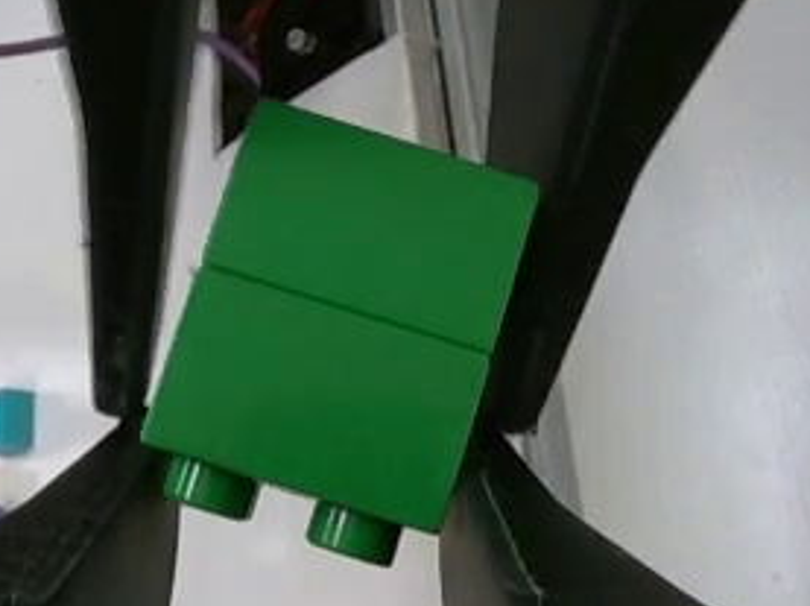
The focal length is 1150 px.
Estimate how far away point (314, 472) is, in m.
0.114
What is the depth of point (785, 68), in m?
0.353
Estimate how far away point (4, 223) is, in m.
0.706
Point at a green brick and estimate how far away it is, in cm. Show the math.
Pixel: (358, 218)
Edges: (233, 182), (515, 269)
Size in the image = √((515 - 233)² + (269 - 182)²) = 295 px
Real size ≈ 3.1 cm
Depth = focal length × real size / size in the image = 1150 × 3.1 / 295 = 12.1 cm
